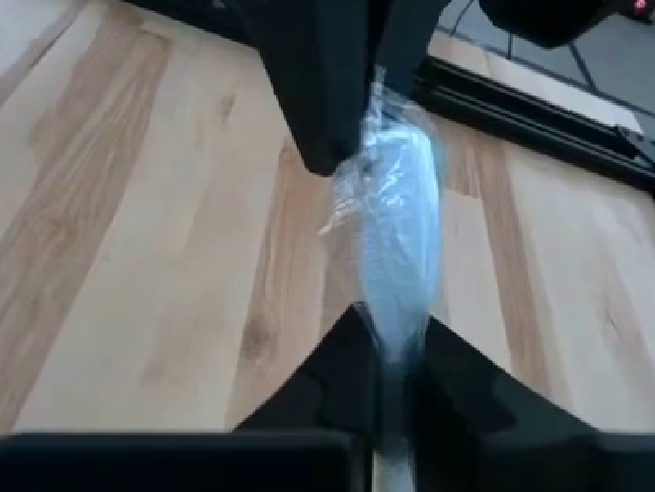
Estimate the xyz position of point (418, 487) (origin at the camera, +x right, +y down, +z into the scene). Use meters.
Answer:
(0.015, 0.039, 0.086)

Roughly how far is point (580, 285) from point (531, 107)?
220 millimetres

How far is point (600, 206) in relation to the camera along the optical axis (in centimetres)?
51.2

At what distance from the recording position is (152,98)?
1.261 ft

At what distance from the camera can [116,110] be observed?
14.36 inches

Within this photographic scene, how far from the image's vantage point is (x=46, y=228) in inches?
11.46

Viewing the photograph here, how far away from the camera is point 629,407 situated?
358mm

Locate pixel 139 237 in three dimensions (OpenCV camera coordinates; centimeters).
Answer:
(-10.8, -0.5, 30.8)

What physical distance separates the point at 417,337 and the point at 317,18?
54 millimetres

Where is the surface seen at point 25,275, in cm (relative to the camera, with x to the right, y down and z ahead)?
(-15.3, 1.5, 27.0)

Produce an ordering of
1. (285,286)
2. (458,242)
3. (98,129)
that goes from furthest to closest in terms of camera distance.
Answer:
(458,242) > (98,129) > (285,286)

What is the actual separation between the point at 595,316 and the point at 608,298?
32 millimetres

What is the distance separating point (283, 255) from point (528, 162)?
0.301 meters

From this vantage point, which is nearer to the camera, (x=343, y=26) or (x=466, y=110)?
(x=343, y=26)

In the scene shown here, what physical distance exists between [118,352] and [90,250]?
0.208 feet

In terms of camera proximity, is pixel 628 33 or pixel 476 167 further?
pixel 628 33

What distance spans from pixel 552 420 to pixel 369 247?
0.037 metres

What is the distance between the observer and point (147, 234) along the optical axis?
311mm

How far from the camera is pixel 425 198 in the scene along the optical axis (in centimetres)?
8.8

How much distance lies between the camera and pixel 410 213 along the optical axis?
87 mm

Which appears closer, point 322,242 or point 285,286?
point 285,286

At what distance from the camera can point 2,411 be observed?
22.9cm

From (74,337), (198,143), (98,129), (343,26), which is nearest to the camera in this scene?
(343,26)
